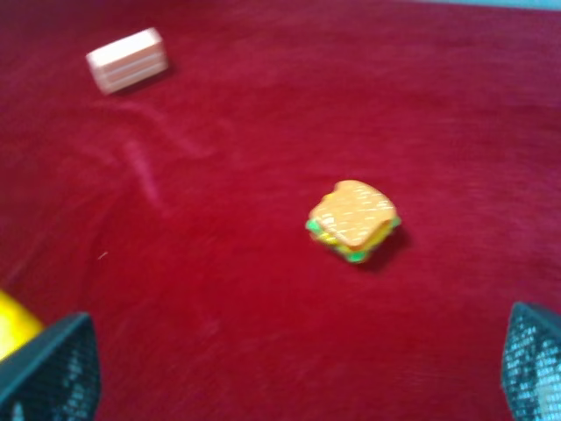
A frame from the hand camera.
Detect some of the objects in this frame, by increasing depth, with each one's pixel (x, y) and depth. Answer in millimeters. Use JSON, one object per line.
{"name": "yellow object", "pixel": [18, 325], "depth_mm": 356}
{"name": "toy sandwich", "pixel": [355, 218], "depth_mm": 404}

